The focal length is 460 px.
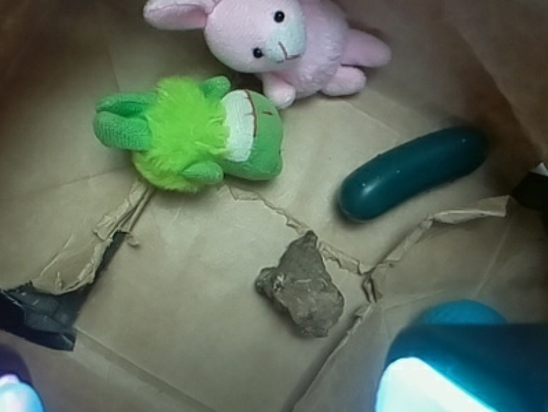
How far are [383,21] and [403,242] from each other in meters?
0.098

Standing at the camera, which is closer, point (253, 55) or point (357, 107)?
point (253, 55)

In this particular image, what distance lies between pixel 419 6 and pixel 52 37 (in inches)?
6.46

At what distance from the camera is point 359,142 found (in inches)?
8.83

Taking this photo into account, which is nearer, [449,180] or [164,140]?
[164,140]

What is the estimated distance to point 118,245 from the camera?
196mm

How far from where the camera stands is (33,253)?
0.617 feet

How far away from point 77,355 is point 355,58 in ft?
0.597

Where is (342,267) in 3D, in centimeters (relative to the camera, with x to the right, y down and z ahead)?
(3.2, 2.8, 21.6)

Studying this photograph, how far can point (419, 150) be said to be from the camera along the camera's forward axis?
0.207m

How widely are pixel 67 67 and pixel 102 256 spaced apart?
0.093 m

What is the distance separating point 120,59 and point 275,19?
81mm

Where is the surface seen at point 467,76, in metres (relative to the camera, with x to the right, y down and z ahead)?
(0.086, -0.057, 0.213)

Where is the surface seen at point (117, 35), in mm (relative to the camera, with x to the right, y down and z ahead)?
(-73, -81, 206)

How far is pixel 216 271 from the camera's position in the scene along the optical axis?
0.205 m

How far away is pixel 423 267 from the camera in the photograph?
0.219 m

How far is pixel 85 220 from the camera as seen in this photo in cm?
19.3

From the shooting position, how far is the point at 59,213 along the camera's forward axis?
193mm

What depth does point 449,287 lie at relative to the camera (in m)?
0.222

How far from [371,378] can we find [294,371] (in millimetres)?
35
